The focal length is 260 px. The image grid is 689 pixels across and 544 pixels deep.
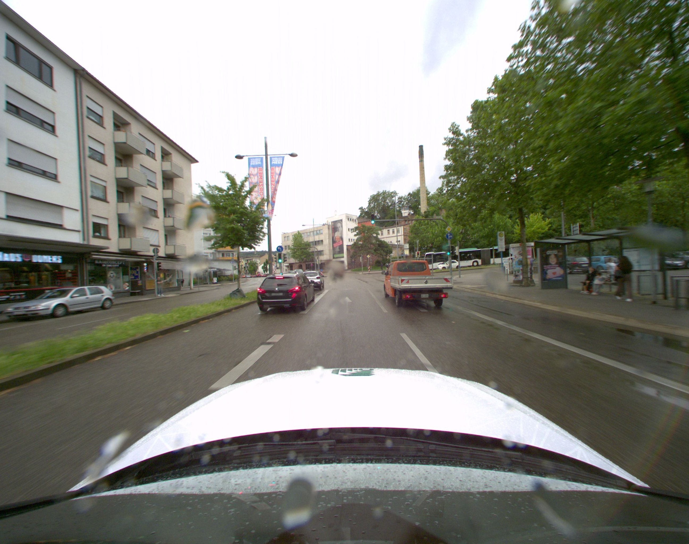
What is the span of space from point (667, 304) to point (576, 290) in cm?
452

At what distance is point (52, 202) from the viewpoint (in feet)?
52.6

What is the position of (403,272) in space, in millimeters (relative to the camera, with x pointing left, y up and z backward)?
(-2367, -81, -11318)

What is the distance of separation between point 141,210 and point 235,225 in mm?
16684

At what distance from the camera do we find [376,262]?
6662 centimetres

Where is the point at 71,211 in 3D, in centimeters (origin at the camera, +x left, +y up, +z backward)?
(1864, 394, -1728)

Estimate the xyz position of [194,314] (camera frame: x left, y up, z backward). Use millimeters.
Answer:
(5044, -1419, -8403)

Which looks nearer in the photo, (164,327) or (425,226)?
(164,327)

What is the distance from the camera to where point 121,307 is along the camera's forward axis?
1568cm

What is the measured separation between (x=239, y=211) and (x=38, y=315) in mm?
9992

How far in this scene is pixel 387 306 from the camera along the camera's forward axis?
35.0ft

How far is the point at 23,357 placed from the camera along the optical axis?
4070 mm

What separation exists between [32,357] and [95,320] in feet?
23.6

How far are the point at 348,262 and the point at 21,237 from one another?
65243 millimetres

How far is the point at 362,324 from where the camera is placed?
7457 mm

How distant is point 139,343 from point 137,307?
1141 centimetres

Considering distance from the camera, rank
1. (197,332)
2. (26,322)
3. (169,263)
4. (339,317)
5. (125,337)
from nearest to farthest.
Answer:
(125,337) < (197,332) < (339,317) < (26,322) < (169,263)

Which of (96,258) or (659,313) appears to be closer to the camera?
(659,313)

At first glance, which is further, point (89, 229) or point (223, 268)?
point (223, 268)

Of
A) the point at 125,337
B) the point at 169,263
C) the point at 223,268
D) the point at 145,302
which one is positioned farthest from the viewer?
the point at 223,268

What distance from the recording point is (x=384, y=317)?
8295 mm

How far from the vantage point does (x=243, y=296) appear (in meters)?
13.3

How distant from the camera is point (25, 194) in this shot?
14686mm
